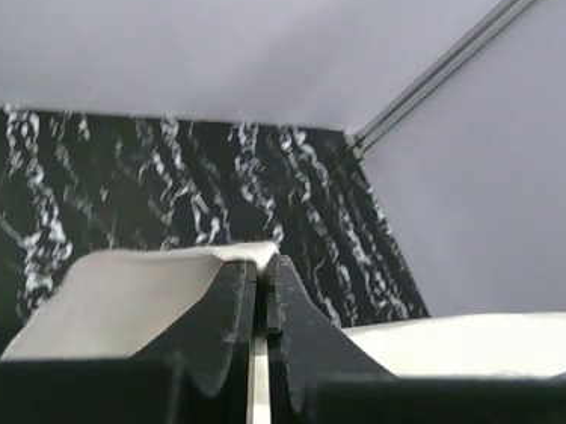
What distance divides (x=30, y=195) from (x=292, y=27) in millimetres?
400

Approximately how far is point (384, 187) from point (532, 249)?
28.4 cm

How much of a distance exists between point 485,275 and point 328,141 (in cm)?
35.4

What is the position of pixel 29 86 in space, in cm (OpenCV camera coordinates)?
(-31.4, -15.5, 71.3)

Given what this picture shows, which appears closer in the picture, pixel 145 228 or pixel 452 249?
pixel 145 228

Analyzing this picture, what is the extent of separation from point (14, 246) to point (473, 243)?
0.707m

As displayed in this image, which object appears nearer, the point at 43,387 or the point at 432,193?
the point at 43,387

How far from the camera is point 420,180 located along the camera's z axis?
1.068 meters

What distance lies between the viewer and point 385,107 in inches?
43.19

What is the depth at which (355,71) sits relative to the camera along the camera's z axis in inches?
37.34

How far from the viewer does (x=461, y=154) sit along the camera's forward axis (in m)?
1.004

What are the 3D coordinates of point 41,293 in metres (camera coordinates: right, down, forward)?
(-0.264, 0.089, 0.640)

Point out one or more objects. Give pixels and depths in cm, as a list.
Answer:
- cloth (127, 298): 18.2 cm

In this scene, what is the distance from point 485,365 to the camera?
1.454ft

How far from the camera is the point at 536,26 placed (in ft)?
2.925

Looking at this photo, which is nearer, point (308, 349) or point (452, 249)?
point (308, 349)

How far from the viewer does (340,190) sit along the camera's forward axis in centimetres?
101.7

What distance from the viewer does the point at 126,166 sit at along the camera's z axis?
790mm
